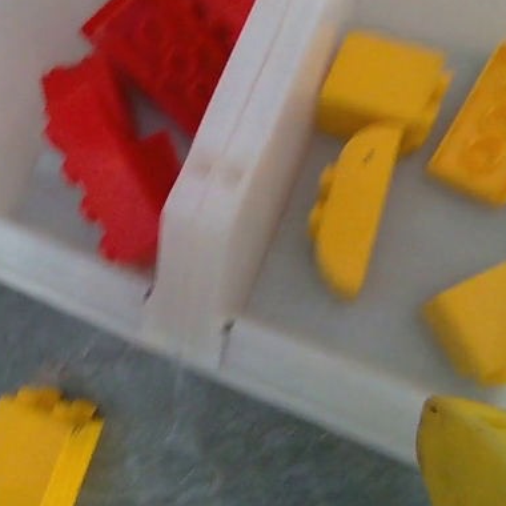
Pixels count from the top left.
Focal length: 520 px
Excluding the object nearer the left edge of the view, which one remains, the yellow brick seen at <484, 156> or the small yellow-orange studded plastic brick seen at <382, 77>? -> The yellow brick.
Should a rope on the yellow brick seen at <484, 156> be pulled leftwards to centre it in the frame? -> Yes.
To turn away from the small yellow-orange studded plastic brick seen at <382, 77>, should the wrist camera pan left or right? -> Left.
